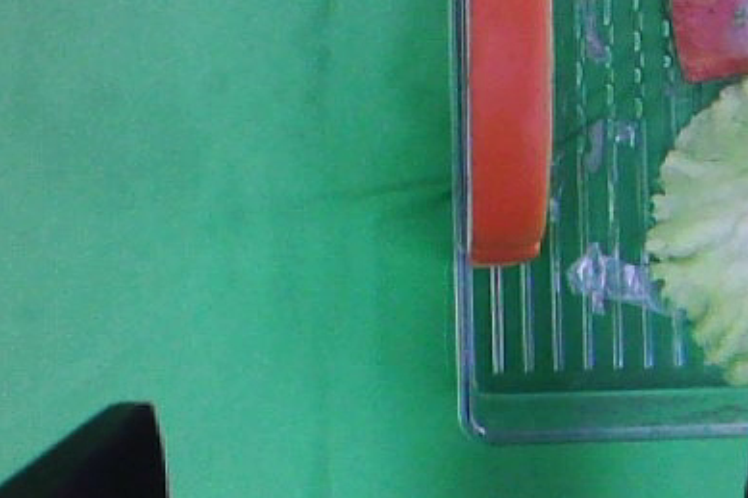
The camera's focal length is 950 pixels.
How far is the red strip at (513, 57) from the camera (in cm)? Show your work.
Physical span: about 2.0 cm
Edge pixels: (468, 57), (550, 57)
Span in pixels = 550 - 468 = 82 px
Depth = focal length * physical span / span in pixels = 950 * 2.0 / 82 = 23.2 cm
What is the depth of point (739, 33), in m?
0.35
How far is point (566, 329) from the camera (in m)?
0.35
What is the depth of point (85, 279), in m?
0.34
